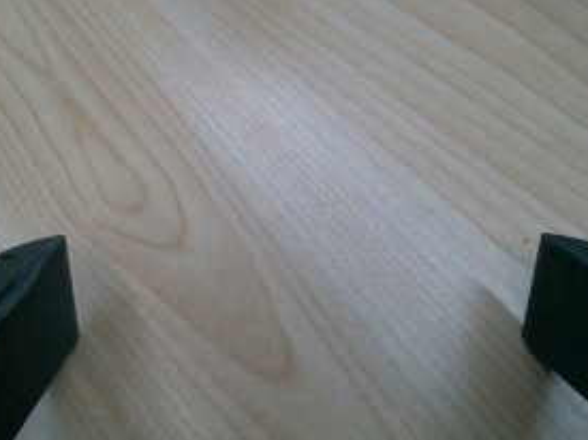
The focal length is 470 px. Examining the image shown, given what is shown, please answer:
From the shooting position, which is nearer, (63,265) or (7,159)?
(63,265)

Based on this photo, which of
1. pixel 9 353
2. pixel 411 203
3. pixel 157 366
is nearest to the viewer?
pixel 9 353

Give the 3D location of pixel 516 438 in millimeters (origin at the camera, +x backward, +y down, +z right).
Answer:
(-87, 39, 40)

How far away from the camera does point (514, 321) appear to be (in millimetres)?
97

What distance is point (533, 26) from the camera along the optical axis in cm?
13.6

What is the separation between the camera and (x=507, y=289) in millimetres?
99

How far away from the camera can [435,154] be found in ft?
0.370

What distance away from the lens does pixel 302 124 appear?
0.372 feet

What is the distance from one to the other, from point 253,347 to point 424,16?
104 mm

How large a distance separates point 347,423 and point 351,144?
6.1cm

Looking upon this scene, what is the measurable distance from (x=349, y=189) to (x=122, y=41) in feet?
0.239

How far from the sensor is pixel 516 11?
0.138 metres

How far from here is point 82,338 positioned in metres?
0.087

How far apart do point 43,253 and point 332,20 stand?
100mm

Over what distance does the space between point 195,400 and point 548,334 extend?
2.42 inches

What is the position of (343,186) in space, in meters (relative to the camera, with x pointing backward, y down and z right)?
(-0.107, -0.008, 0.011)

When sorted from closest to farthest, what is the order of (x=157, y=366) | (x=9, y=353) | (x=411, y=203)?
1. (x=9, y=353)
2. (x=157, y=366)
3. (x=411, y=203)

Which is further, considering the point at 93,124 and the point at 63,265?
the point at 93,124

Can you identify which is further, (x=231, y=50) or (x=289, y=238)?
(x=231, y=50)

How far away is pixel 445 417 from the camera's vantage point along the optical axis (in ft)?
0.286

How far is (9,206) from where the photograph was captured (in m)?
0.097

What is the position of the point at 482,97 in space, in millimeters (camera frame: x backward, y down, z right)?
(-122, -31, 48)

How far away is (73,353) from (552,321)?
84 mm
